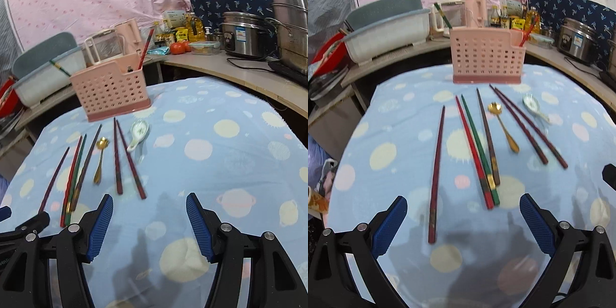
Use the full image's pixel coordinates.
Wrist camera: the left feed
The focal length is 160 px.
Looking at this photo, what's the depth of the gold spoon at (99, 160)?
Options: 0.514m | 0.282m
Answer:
0.282m
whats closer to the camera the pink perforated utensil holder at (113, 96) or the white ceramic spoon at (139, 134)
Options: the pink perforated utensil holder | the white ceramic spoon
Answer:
the white ceramic spoon
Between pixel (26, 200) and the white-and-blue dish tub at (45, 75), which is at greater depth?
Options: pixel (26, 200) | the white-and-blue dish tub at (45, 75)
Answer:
the white-and-blue dish tub at (45, 75)
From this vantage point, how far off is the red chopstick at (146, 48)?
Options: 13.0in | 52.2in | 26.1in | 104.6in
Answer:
13.0in
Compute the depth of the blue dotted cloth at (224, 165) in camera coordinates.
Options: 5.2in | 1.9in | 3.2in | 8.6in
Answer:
8.6in
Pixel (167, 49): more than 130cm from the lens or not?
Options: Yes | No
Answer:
No
